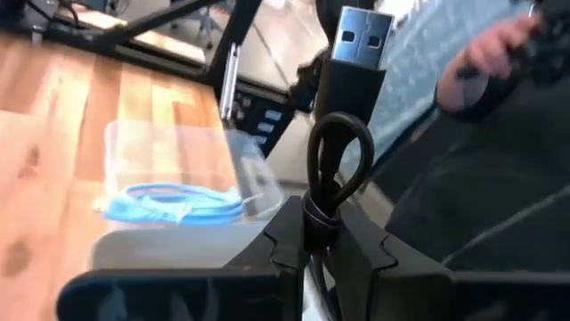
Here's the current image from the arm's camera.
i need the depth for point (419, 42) approx. 242.8 cm
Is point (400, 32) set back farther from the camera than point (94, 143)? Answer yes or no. yes
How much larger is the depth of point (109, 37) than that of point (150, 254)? approx. 24.6 cm
